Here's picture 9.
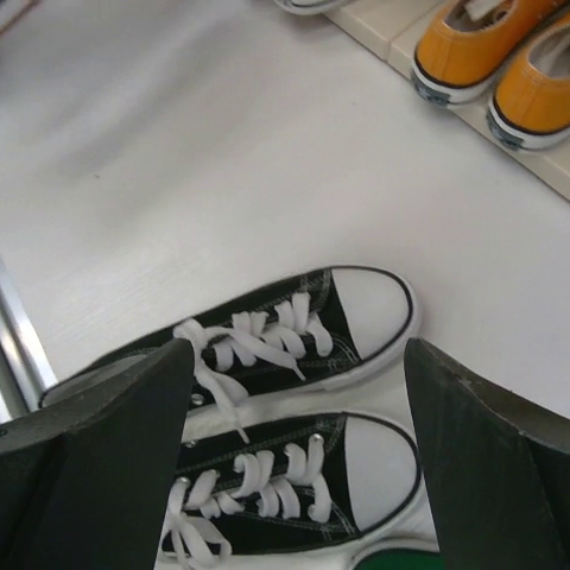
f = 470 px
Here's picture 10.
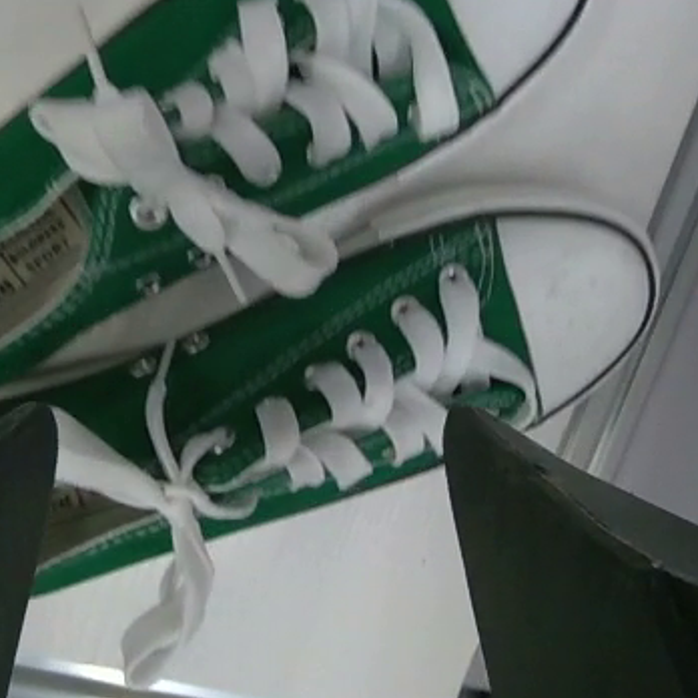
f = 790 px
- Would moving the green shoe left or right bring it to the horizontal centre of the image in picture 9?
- left
